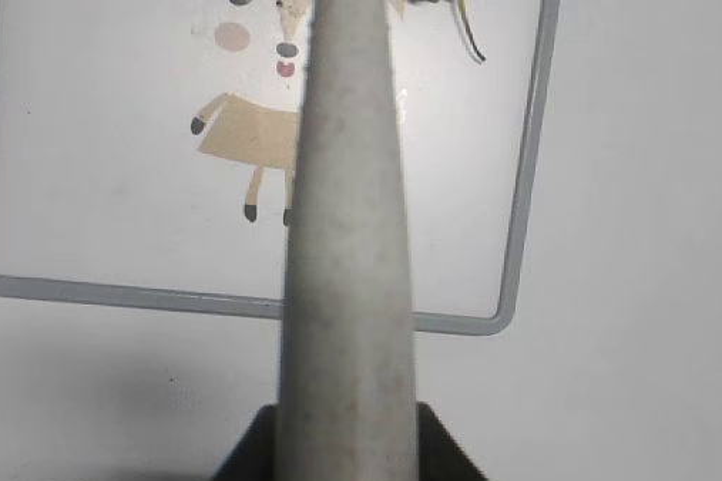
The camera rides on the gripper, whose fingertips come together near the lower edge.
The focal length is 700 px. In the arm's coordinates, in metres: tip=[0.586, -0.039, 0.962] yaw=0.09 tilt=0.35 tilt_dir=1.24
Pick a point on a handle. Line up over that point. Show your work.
Handle: pixel (343, 313)
Going straight down, the gripper lands at: (346, 461)
Gap right in the image ≈ -0.005 m
Gap up in the image ≈ 0.029 m
Image right, in the arm's axes = (cos(yaw), sin(yaw)) = (cos(0.09), sin(0.09)) = (0.996, 0.090)
Image up, in the arm's axes = (-sin(yaw), cos(yaw)) = (-0.090, 0.996)
Move = gap right × image right + gap up × image up = -0.005 × (0.996, 0.090) + 0.029 × (-0.090, 0.996) = (-0.008, 0.028) m
New position = tip + move = (0.586, -0.039) + (-0.008, 0.028) = (0.578, -0.011) m
Length of the move = √((-0.008)² + 0.028²) = 0.029 m
Already lined up (within 0.02 m)? 0.029 ≥ 0.02, so no
